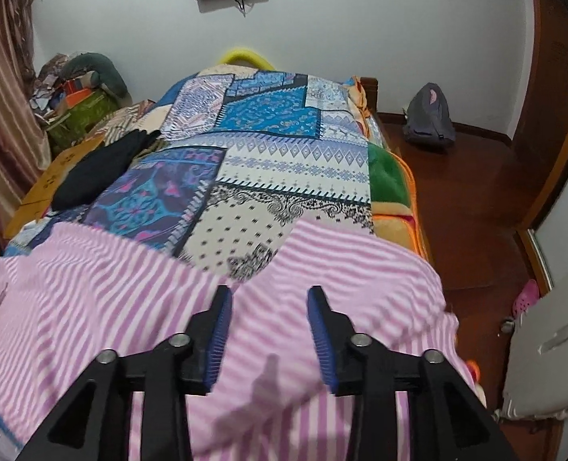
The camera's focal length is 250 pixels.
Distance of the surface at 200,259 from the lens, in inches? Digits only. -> 10.6
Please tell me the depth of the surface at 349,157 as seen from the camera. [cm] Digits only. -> 37.3
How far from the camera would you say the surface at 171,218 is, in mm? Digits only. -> 304
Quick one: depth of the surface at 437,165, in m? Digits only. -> 1.156
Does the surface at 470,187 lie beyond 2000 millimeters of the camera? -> No
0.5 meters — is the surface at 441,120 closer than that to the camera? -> No
